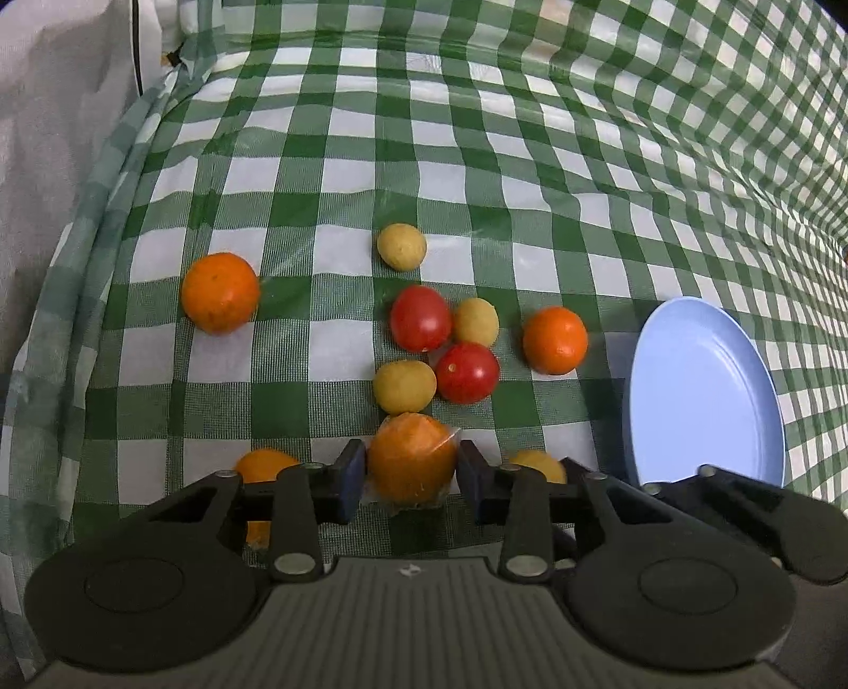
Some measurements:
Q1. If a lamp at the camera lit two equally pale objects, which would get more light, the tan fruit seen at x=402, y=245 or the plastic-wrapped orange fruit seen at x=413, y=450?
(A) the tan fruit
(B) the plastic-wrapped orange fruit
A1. B

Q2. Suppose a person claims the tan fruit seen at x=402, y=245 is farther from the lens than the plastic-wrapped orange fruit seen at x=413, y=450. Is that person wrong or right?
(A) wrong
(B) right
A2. B

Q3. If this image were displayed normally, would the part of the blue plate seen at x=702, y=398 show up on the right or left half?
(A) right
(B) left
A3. A

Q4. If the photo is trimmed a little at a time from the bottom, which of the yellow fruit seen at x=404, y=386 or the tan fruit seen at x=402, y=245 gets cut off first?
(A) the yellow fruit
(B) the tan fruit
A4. A

